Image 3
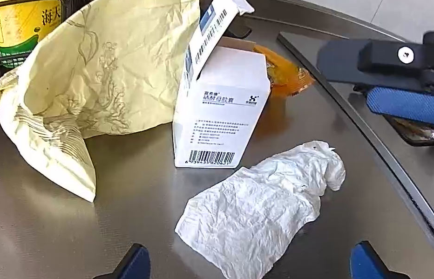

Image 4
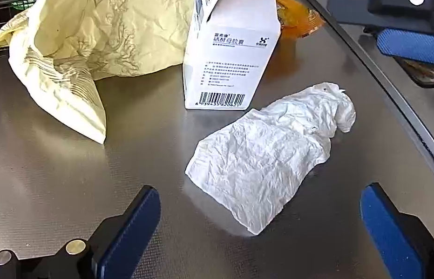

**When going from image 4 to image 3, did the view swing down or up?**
up

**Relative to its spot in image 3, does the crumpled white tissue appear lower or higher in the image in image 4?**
higher

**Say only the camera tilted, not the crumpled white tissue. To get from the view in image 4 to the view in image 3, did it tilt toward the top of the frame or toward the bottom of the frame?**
toward the top of the frame

